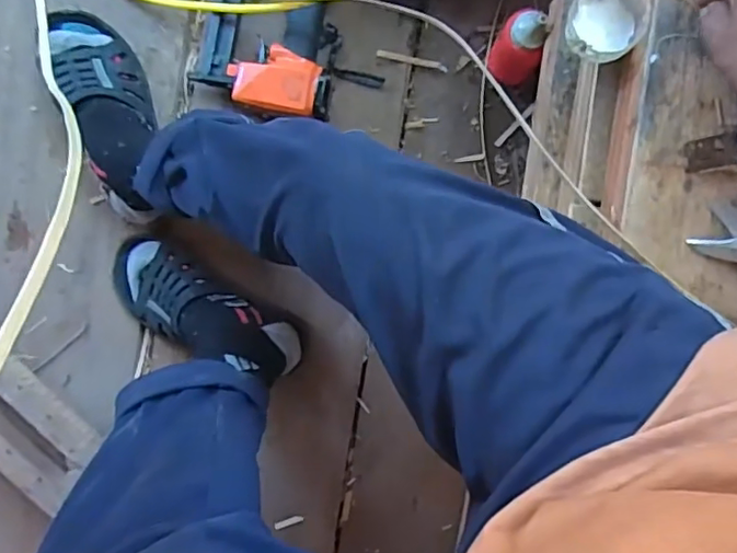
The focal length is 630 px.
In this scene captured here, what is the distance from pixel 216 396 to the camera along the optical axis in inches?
22.31

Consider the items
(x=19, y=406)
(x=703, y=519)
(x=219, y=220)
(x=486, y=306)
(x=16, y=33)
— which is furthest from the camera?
(x=16, y=33)

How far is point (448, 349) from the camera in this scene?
0.387 meters

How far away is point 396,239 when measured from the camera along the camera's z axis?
0.376 meters

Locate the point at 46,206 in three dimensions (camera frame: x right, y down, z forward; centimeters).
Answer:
(-39.9, -8.8, 78.2)

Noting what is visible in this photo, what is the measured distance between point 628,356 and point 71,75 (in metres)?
0.636

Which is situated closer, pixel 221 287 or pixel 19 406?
pixel 19 406

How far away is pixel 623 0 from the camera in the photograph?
0.470 metres

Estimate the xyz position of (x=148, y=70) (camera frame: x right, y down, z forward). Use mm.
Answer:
(-265, -249, 749)

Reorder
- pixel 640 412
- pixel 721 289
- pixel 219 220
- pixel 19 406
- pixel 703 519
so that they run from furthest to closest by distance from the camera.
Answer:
pixel 19 406 > pixel 219 220 > pixel 721 289 > pixel 640 412 > pixel 703 519

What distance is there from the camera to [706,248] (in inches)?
17.64

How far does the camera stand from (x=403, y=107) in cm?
75.8

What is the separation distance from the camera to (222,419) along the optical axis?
528 millimetres

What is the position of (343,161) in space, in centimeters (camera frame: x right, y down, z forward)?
(-1.6, -7.2, 38.8)

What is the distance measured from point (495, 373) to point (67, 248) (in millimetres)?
600

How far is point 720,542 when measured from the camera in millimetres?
267

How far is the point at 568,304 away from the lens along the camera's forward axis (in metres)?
0.359

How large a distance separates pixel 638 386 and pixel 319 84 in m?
0.488

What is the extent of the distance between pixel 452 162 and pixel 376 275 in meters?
0.417

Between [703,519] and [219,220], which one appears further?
[219,220]

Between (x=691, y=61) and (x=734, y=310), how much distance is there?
0.180 m

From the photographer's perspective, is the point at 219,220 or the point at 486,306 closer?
the point at 486,306

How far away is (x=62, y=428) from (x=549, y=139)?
0.579m
